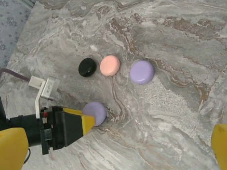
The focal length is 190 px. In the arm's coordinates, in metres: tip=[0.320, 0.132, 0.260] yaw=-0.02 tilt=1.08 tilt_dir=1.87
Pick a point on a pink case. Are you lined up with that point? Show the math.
Pink case: at (110, 66)
Going straight down, the gripper lands at: (205, 160)
Offset right in the picture ≈ -0.149 m
Offset up in the picture ≈ 0.193 m
Picture right, in the arm's axes = (cos(yaw), sin(yaw)) = (cos(-0.02), sin(-0.02)) = (1.000, -0.020)
Picture up, in the arm's axes = (-sin(yaw), cos(yaw)) = (0.020, 1.000)
Move = offset right * picture right + offset up * picture up = -0.149 * (1.000, -0.020) + 0.193 * (0.020, 1.000) = (-0.145, 0.196) m
Goal = tip + move = (0.320, 0.132) + (-0.145, 0.196) = (0.175, 0.328) m
Distance to move = sqrt((-0.145)^2 + 0.196^2) = 0.244 m
Lined up (within 0.02 m)? 0.244 >= 0.02, so no
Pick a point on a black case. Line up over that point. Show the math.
Black case: at (87, 67)
Going straight down, the gripper lands at: (205, 160)
Offset right in the picture ≈ -0.217 m
Offset up in the picture ≈ 0.211 m
Picture right, in the arm's axes = (cos(yaw), sin(yaw)) = (cos(-0.02), sin(-0.02)) = (1.000, -0.020)
Picture up, in the arm's axes = (-sin(yaw), cos(yaw)) = (0.020, 1.000)
Move = offset right * picture right + offset up * picture up = -0.217 * (1.000, -0.020) + 0.211 * (0.020, 1.000) = (-0.213, 0.215) m
Goal = tip + move = (0.320, 0.132) + (-0.213, 0.215) = (0.107, 0.347) m
Distance to move = sqrt((-0.213)^2 + 0.215^2) = 0.303 m
Lined up before the move (within 0.02 m)? 0.303 >= 0.02, so no
